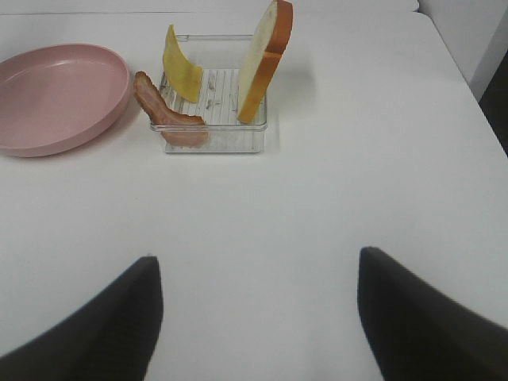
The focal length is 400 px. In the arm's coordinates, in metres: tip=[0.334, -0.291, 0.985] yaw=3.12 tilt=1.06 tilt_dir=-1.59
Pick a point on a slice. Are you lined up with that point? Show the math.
Slice: at (272, 33)
Going straight down, the gripper lands: below the image
Error right in the image ≈ 0.023 m
Error up in the image ≈ 0.313 m
Image right, in the arm's axes = (cos(yaw), sin(yaw)) = (cos(3.12), sin(3.12)) = (-1.000, 0.022)
Image up, in the arm's axes = (-sin(yaw), cos(yaw)) = (-0.022, -1.000)
Move = error right × image right + error up × image up = 0.023 × (-1.000, 0.022) + 0.313 × (-0.022, -1.000) = (-0.030, -0.312) m
Goal = tip + move = (0.334, -0.291) + (-0.030, -0.312) = (0.304, -0.603) m
Distance to move = √((-0.030)² + (-0.312)²) = 0.313 m
Lined up (within 0.02 m)? 0.313 ≥ 0.02, so no
